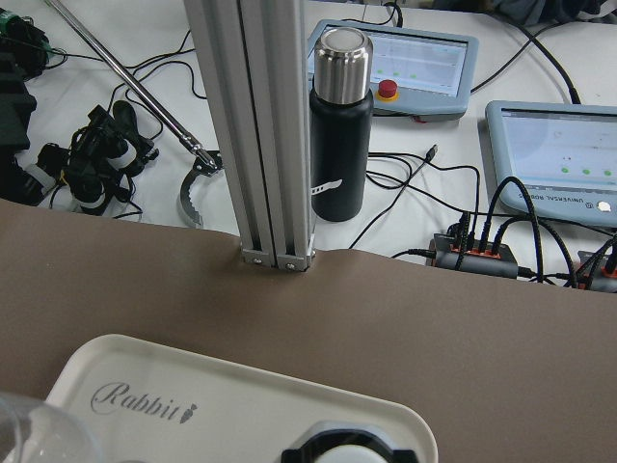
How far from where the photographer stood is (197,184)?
2.106 feet

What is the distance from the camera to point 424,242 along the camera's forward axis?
58.0 cm

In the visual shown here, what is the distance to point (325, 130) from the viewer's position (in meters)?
0.481

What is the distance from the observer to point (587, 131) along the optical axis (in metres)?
0.658

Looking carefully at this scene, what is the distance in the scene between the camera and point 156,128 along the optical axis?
0.718 meters

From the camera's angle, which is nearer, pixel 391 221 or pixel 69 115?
pixel 391 221

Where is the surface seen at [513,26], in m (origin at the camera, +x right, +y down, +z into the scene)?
(0.400, -0.400, 0.874)

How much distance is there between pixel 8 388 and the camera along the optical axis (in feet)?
1.226

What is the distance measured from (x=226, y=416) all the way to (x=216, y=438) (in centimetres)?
1.7

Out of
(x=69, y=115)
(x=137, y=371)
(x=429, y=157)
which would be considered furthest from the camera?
(x=69, y=115)

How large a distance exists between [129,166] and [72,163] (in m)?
0.078

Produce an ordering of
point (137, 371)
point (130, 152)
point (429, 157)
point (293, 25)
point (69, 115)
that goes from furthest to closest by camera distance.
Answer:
point (69, 115)
point (429, 157)
point (130, 152)
point (137, 371)
point (293, 25)

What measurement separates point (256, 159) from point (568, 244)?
0.451m

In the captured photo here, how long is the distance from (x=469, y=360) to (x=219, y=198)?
39.4 cm

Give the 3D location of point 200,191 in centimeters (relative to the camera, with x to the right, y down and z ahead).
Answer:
(-15.6, -5.5, 63.5)

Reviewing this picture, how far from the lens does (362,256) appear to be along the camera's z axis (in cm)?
44.1

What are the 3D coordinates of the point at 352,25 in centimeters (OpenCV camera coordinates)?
(8.0, -38.3, 83.6)

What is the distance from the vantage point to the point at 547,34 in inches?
33.72

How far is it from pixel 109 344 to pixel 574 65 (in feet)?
2.835

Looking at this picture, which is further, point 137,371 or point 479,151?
point 479,151

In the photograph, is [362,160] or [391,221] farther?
[391,221]

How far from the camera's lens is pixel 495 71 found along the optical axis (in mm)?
790

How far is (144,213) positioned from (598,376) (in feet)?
1.801
